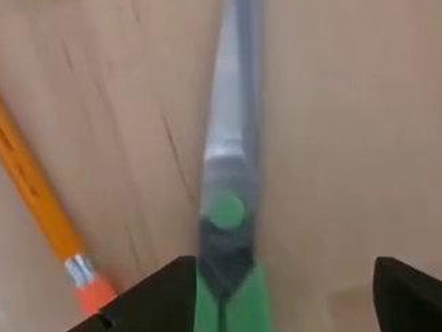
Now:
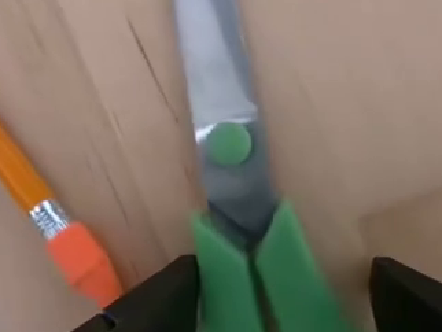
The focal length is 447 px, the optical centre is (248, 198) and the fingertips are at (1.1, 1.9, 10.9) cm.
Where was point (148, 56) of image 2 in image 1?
[175, 147]
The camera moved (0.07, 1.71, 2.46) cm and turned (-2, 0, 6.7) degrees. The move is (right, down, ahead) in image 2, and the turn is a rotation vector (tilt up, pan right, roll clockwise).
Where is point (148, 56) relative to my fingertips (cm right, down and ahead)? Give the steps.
In image 1: (175, 147)
Lens distortion: small
Corrected for the turn = (175, 147) rotated by (2, 0, -6.7) degrees = (168, 140)
Parallax in y = 140 - 56 = 84 px
Pixels from centre = 140 - 198 = -58 px
Depth = (focal length × move down - pixels from centre × move ahead) / parallax = (447 × 1.71 - (-58) × 2.46) / 84 = (764.37 - (-142.68)) / 84 = 907.05 / 84 = 10.8 cm
Right of the camera = (x - centre x) × depth / focal length = (148 - 248) × 10.8 / 447 = -2.4 cm
Down from the camera = (y - centre y) × depth / focal length = (56 - 198) × 10.8 / 447 = -3.4 cm
Offset = (right, down, depth) - fingertips = (-2.4, -3.4, 10.8) - (1.1, 1.9, 10.9) = (-3.5, -5.3, -0.1) cm
Would closing now pinch that exact spot? no
